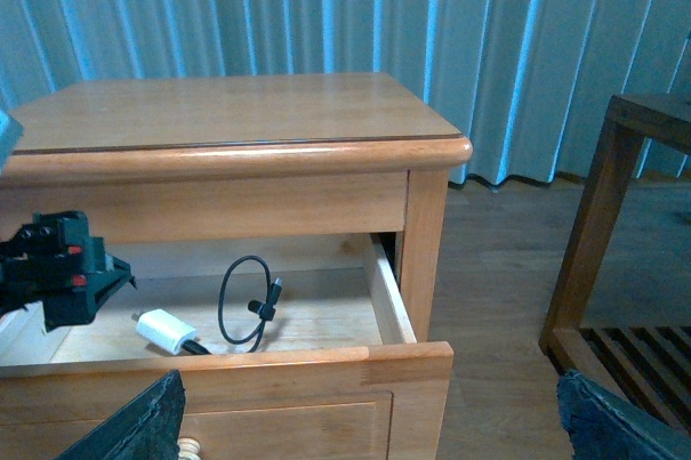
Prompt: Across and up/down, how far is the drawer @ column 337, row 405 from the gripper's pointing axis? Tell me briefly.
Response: Move 0.1 centimetres left and 16.3 centimetres down.

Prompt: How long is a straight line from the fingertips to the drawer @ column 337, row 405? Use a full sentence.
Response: The gap between the jaw tips and the drawer @ column 337, row 405 is about 22.3 centimetres.

